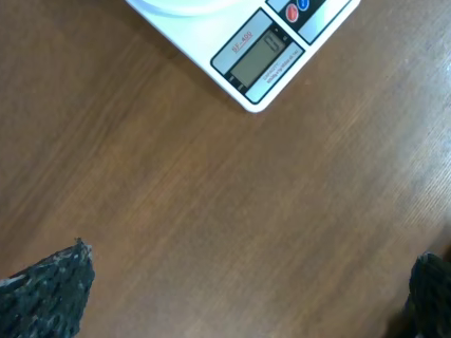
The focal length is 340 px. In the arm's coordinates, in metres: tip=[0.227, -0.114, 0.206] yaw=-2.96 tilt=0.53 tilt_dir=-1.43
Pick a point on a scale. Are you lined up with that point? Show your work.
Scale: at (248, 12)
Spot straight below the gripper: (251, 203)
Offset right in the image ≈ -0.003 m
Offset up in the image ≈ 0.167 m
Image right, in the arm's axes = (cos(yaw), sin(yaw)) = (cos(-2.96), sin(-2.96)) = (-0.984, -0.181)
Image up, in the arm's axes = (-sin(yaw), cos(yaw)) = (0.181, -0.984)
Move = offset right × image right + offset up × image up = -0.003 × (-0.984, -0.181) + 0.167 × (0.181, -0.984) = (0.033, -0.164) m
Goal = tip + move = (0.227, -0.114) + (0.033, -0.164) = (0.260, -0.278) m
Length of the move = √(0.033² + (-0.164)²) = 0.167 m
Lined up (within 0.02 m)? 0.167 ≥ 0.02, so no
